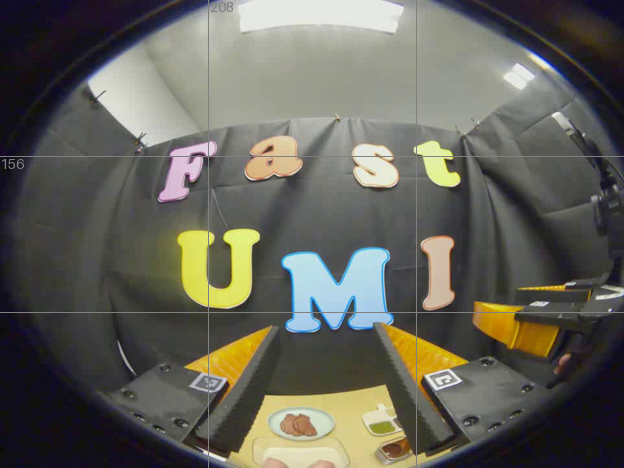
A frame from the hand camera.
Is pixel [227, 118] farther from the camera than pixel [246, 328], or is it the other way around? Pixel [227, 118].
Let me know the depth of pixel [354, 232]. 62.2 centimeters.
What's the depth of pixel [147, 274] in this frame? 62.7 centimeters.
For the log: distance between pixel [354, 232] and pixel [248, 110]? 221.2 centimeters.
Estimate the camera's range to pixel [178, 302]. 61.7 centimeters.
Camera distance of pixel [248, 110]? 188.7 centimeters.
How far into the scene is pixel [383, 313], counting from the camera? 58.5 centimeters.
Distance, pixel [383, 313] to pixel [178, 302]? 73.0 centimeters.
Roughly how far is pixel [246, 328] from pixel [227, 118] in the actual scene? 255.4 centimeters.
